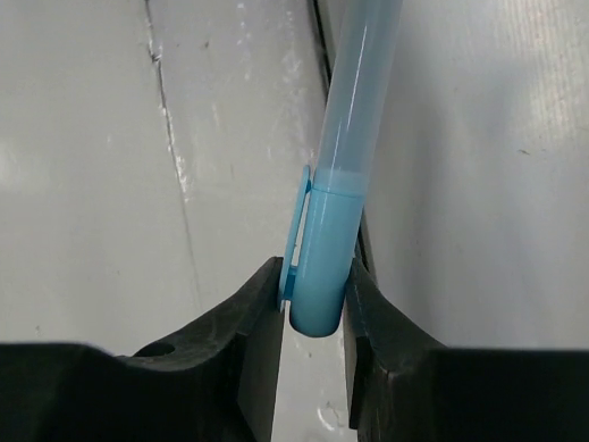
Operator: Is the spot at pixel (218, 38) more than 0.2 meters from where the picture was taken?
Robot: Yes.
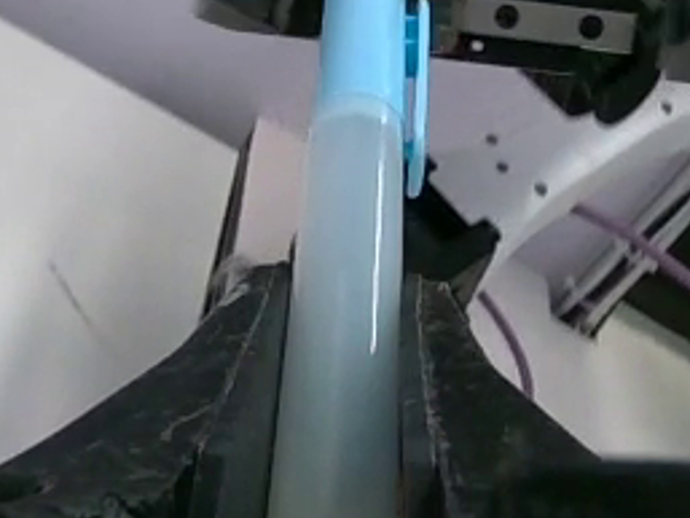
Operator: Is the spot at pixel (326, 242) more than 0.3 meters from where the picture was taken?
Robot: No.
